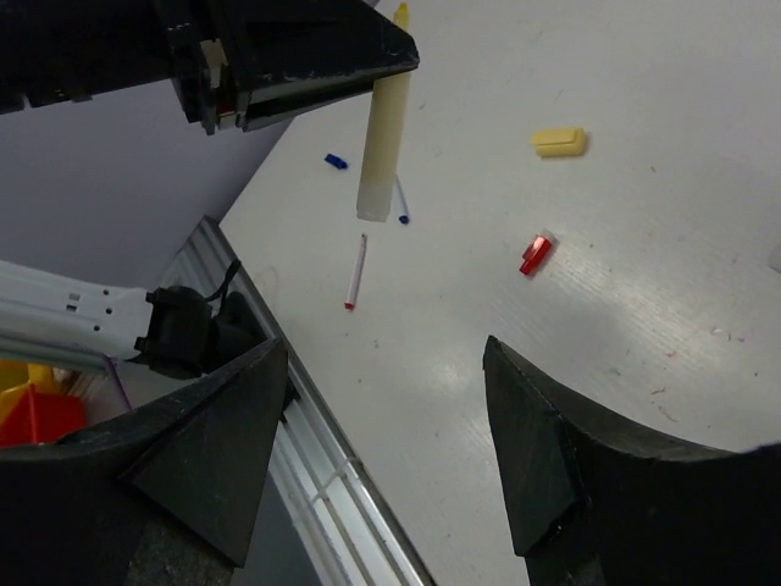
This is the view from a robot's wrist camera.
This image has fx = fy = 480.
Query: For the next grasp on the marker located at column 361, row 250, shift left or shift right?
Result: left
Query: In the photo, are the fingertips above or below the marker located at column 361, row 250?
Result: below
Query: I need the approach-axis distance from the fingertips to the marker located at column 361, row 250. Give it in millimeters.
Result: 300mm
